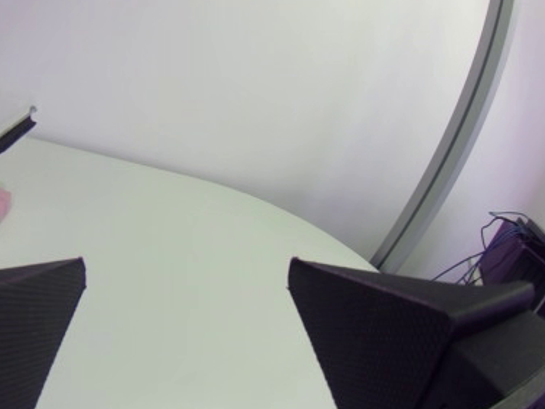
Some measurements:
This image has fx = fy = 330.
how far behind the surface at 173,348, depth-wise, is the surface at 47,151?
The depth offset of the surface at 47,151 relative to the surface at 173,348 is 209 millimetres.
Tell me the distance between the camera and the surface at 257,358.
The surface at 257,358 sits 388 millimetres from the camera.
From the viewpoint of this shot, is the surface at 264,251 under 400 millimetres away?
nope
The surface at 377,163 vs the surface at 190,335: is the first one nearer the camera?
nope
